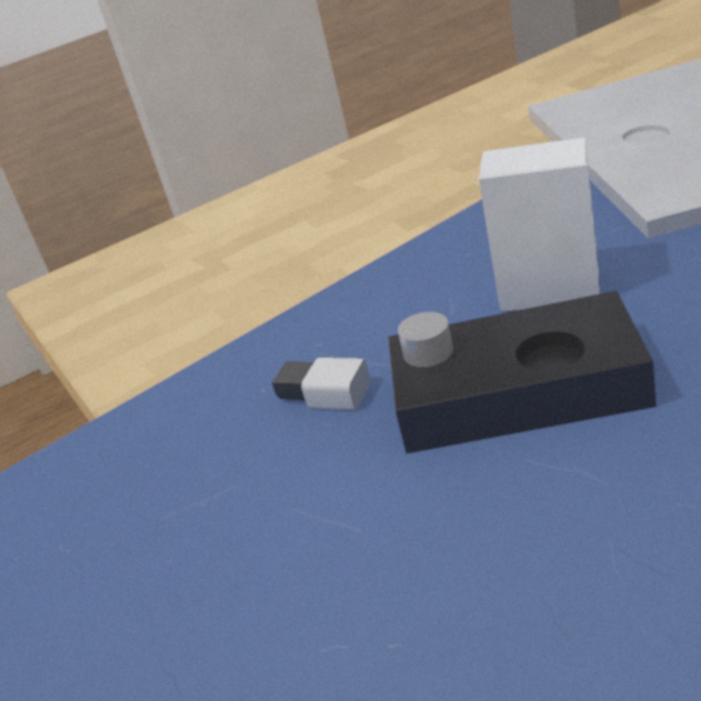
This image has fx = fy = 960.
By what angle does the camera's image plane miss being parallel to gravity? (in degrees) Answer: 32 degrees.
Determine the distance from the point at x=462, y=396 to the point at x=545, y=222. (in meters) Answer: 0.113 metres.
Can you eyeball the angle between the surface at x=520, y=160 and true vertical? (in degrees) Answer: 90 degrees.
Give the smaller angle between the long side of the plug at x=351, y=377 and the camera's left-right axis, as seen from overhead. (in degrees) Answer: 20 degrees.
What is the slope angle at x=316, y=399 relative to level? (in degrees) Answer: 89 degrees.
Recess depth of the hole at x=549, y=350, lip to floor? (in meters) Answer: 0.008 metres.
